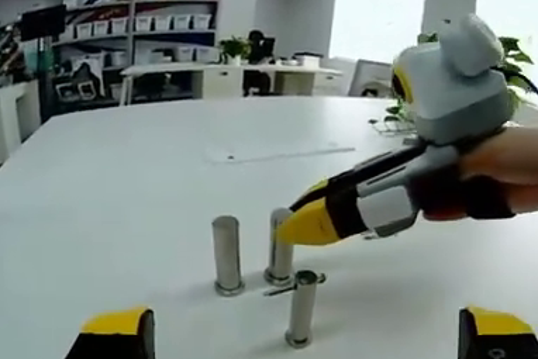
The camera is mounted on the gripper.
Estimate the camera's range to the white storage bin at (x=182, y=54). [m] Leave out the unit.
4.537
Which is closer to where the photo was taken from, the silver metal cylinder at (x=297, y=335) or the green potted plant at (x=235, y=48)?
silver metal cylinder
